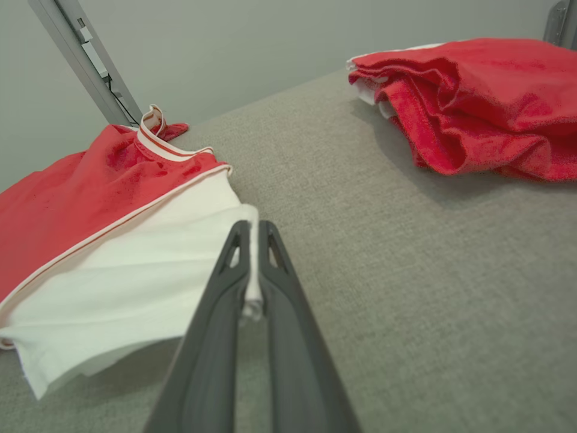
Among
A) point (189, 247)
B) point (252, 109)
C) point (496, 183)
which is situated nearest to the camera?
point (189, 247)

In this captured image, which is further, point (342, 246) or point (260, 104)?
point (260, 104)

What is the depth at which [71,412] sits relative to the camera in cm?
12.3

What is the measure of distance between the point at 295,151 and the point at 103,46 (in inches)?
20.42

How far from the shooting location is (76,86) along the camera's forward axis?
52.6cm

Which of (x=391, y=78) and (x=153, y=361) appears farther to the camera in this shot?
(x=391, y=78)

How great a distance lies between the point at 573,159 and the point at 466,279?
0.09m

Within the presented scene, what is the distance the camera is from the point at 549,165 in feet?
0.51

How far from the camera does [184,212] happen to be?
17.5 centimetres

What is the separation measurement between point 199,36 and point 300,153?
46.5 centimetres

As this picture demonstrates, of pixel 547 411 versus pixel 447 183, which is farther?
pixel 447 183

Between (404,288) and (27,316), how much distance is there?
183 millimetres

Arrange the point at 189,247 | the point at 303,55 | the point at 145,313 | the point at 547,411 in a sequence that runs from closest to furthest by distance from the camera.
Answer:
the point at 547,411 → the point at 145,313 → the point at 189,247 → the point at 303,55

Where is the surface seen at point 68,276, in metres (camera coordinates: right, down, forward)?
(-0.117, 0.032, 0.143)

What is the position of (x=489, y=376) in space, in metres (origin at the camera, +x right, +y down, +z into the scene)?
(0.072, 0.057, 0.110)

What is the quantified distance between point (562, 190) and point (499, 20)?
0.76m

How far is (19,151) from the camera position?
1.790ft

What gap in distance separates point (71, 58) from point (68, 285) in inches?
22.54

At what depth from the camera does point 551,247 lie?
5.45 inches

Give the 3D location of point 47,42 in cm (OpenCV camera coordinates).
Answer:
(-43.7, -31.7, 47.2)

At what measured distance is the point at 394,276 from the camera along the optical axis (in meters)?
0.14

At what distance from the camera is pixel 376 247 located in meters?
0.16

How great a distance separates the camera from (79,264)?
0.15 metres
